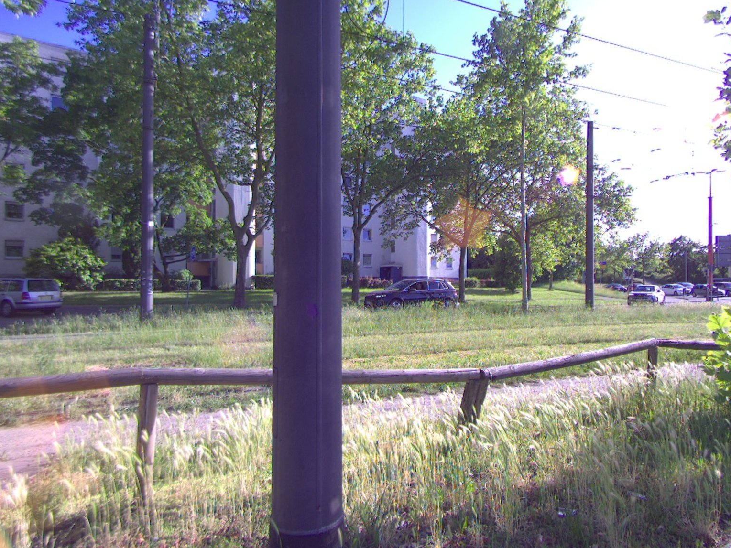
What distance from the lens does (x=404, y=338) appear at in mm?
9757

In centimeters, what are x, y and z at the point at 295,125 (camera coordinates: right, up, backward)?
(-30, 62, -207)

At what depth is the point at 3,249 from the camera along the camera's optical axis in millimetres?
35494

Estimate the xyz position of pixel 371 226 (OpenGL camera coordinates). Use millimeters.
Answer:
(763, 5223, -53775)

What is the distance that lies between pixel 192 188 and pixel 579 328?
23.0 metres

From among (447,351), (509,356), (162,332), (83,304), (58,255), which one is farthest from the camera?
(58,255)

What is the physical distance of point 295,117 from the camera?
2.07m

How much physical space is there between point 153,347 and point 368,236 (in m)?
45.3

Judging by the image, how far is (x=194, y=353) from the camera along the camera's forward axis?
307 inches

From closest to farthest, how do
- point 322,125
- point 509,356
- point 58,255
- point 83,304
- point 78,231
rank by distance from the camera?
1. point 322,125
2. point 509,356
3. point 83,304
4. point 58,255
5. point 78,231

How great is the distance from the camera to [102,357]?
8.02m

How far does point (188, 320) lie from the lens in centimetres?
1318

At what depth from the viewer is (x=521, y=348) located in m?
8.90

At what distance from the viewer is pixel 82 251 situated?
113 ft

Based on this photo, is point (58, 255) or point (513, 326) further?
point (58, 255)

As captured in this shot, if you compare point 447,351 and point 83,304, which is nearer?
point 447,351

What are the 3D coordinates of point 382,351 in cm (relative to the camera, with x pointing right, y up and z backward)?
(33, -138, -868)

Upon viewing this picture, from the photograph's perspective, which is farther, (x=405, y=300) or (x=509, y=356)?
(x=405, y=300)

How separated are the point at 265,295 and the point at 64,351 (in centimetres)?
774

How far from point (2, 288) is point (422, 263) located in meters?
39.9

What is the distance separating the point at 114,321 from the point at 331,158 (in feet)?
32.0

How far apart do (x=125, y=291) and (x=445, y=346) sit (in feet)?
84.0

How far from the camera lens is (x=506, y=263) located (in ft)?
165
